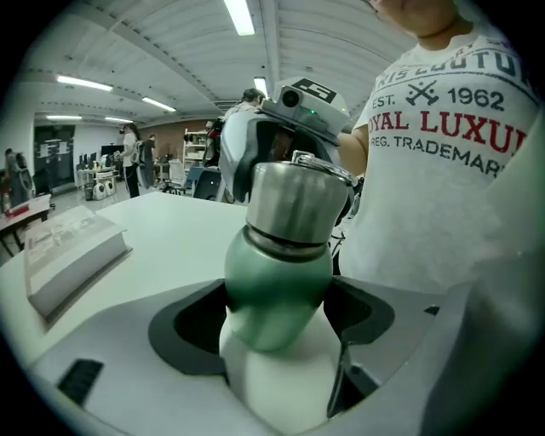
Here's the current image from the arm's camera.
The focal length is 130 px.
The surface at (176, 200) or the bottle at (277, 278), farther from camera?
the surface at (176, 200)

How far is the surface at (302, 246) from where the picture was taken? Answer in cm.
approximately 7.4cm

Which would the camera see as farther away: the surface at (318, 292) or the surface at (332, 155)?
the surface at (332, 155)

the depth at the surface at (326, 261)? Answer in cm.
approximately 8.3cm

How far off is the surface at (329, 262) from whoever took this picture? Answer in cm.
approximately 8.6cm

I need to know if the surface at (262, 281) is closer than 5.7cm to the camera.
no

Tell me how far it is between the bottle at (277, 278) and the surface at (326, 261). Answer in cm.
approximately 3.7cm

